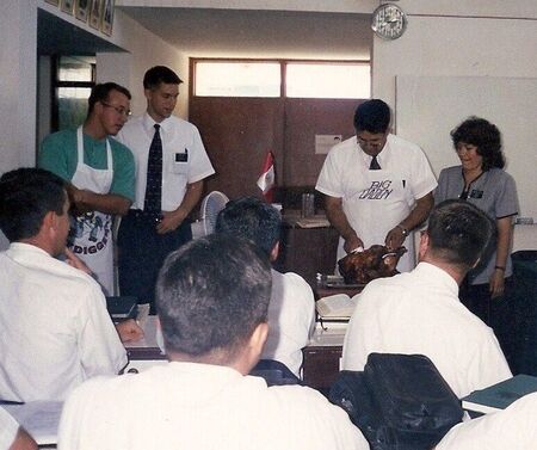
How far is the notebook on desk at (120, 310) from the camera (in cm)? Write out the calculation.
Opposite edges: (107, 308), (138, 308)
True size: about 11.4 cm
Apparent size = 138 - 107 = 31 px
Focal length: about 760 px
Depth = focal length * true size / apparent size = 760 * 11.4 / 31 = 279.5 cm
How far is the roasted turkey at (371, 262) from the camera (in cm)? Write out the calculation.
Opposite edges: (338, 271), (406, 250)
True size: about 32.2 cm
Apparent size = sqrt((406 - 338)^2 + (271 - 250)^2) = 71 px
Depth = focal length * true size / apparent size = 760 * 32.2 / 71 = 344.7 cm
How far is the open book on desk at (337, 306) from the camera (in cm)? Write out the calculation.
Opposite edges: (315, 305), (355, 305)
True size: about 15.2 cm
Apparent size = 355 - 315 = 40 px
Depth = focal length * true size / apparent size = 760 * 15.2 / 40 = 288.8 cm
